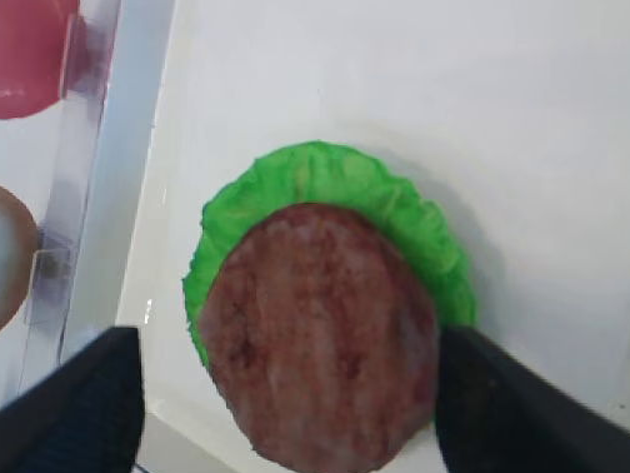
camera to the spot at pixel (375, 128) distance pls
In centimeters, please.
23.4

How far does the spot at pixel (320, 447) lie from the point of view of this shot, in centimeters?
20.0

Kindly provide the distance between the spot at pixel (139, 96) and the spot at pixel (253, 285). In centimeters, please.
12.8

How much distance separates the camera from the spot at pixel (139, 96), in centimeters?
28.9

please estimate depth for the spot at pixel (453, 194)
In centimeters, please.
22.0

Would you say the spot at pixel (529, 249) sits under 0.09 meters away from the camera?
Nope.

